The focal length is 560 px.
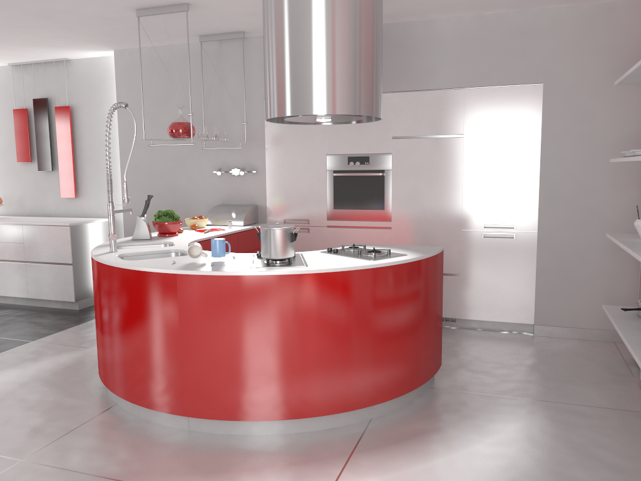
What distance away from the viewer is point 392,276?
303 centimetres

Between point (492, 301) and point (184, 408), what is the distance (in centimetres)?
282

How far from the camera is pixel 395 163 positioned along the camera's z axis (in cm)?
481

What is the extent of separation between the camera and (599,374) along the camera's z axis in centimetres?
371

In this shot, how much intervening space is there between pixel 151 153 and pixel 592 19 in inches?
161

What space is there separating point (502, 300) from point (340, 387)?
2.25 metres

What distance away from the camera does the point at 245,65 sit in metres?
5.15

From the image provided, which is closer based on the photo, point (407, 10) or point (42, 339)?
point (407, 10)

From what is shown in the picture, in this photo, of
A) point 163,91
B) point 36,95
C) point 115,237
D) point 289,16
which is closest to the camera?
point 289,16

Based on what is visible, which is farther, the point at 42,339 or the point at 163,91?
the point at 163,91

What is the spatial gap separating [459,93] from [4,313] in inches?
189

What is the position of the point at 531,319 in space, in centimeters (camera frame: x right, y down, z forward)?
(174, 65, 460)

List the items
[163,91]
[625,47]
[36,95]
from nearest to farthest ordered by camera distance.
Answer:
1. [625,47]
2. [163,91]
3. [36,95]

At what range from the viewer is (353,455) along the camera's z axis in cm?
270

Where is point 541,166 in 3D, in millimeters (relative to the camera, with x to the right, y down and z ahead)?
(1761, -592, 4431)

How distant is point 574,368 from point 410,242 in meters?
1.65

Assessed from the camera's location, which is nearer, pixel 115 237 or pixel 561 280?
pixel 115 237

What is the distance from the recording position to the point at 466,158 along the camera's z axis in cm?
461

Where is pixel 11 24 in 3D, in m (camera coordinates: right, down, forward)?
(-2.55, -1.79, 4.58)

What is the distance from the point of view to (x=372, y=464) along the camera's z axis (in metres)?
2.62

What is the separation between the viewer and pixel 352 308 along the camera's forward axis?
2.91m

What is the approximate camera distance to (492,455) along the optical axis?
269 cm

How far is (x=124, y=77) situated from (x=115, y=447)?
13.1ft
